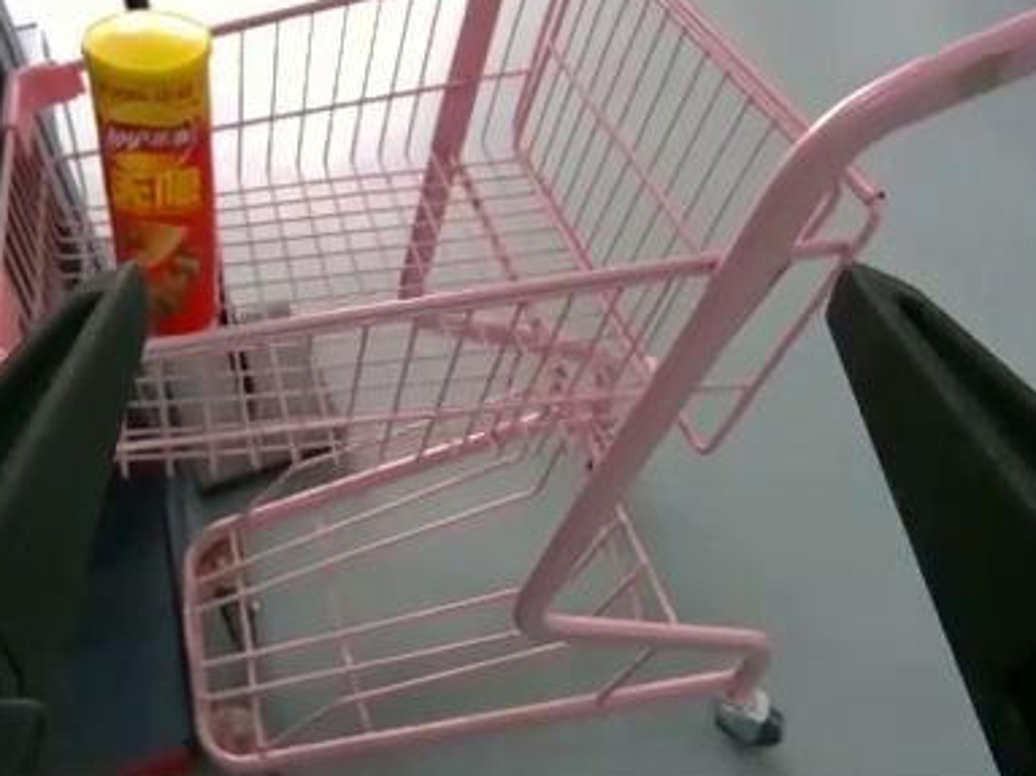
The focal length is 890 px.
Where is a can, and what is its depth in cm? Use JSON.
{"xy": [144, 44], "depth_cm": 48.1}
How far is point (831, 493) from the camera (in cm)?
127.8
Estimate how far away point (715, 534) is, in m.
1.238
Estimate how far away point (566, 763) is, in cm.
101.9
